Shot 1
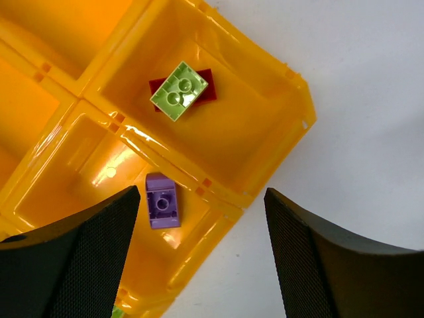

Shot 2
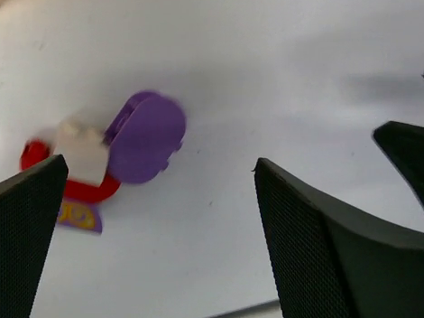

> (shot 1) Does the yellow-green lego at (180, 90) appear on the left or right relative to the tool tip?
Left.
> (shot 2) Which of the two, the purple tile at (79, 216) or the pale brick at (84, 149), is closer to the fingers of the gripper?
The pale brick.
